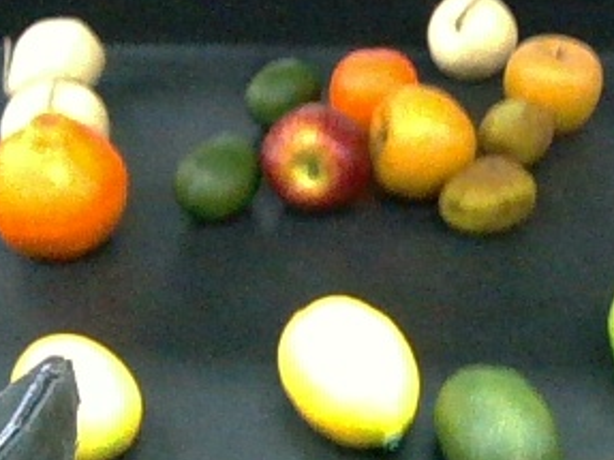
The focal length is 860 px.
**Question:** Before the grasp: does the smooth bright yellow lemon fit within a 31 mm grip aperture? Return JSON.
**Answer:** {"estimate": false}

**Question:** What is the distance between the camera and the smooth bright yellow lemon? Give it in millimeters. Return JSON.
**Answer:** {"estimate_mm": 446}

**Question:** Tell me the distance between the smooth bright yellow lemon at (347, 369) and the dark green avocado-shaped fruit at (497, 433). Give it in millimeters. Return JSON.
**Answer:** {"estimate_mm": 83}

